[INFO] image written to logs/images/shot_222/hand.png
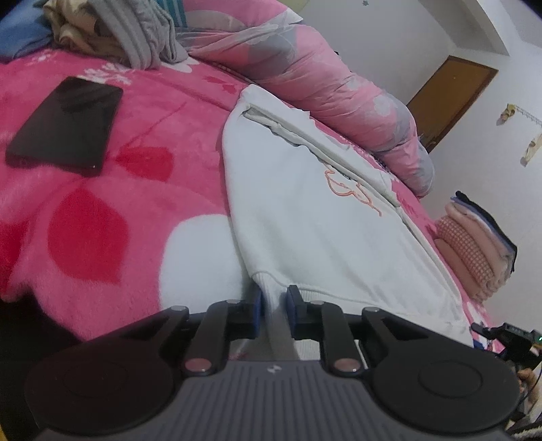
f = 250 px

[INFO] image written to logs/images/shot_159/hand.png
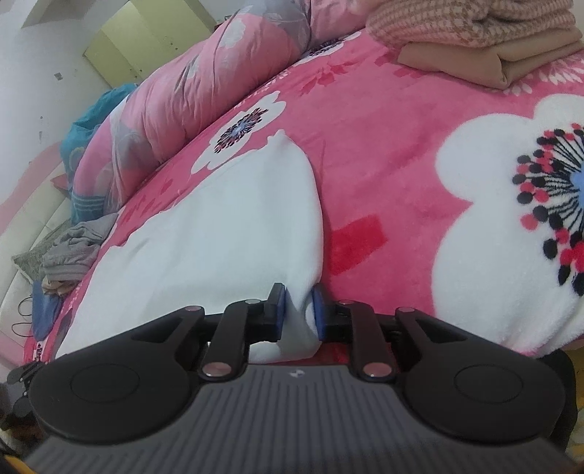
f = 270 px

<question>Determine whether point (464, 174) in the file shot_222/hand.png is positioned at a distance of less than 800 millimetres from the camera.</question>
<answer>no</answer>
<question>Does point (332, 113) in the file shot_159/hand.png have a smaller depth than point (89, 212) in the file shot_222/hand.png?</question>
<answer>no</answer>
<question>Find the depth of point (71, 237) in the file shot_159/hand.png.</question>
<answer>668 millimetres</answer>
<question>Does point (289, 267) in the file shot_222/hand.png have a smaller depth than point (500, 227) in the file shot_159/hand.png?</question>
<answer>no</answer>
